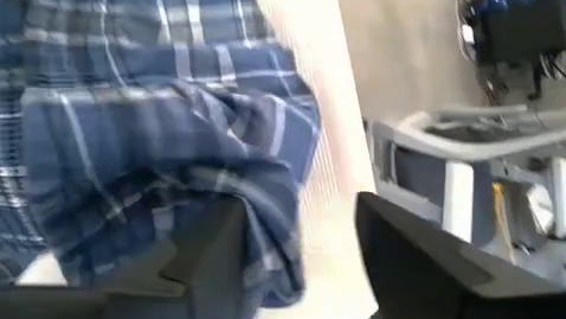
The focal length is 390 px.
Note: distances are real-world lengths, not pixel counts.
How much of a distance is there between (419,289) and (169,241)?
4.9 centimetres

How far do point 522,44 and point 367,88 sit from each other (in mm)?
1354

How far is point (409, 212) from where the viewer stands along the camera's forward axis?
0.093 m

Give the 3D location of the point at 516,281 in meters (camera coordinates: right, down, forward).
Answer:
(0.037, 0.019, 0.063)

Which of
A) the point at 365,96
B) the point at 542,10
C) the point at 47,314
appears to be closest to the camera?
the point at 47,314

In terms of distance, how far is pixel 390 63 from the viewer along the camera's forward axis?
2022mm

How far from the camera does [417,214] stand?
1067 millimetres

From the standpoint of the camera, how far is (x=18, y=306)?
1.30 inches

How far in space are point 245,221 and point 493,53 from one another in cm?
297.4

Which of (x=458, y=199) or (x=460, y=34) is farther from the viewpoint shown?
(x=460, y=34)

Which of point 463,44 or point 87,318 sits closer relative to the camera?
point 87,318

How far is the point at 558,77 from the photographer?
271.7 centimetres

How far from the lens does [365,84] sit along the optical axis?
6.145 ft

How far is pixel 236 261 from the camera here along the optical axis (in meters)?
0.091

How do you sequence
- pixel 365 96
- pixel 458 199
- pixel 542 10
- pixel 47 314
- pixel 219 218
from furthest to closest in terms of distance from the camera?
pixel 542 10
pixel 365 96
pixel 458 199
pixel 219 218
pixel 47 314

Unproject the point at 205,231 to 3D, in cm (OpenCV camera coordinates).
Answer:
(-1.6, 1.5, 7.9)

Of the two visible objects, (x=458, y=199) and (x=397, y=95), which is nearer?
(x=458, y=199)

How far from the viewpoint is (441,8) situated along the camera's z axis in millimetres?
2424

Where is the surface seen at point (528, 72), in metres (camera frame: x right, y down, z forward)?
(1.713, -0.605, 2.745)

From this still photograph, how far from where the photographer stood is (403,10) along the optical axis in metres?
2.144

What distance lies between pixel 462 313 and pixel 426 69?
240.0 cm

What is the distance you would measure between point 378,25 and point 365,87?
36.5 cm

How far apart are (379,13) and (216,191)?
210.6 centimetres
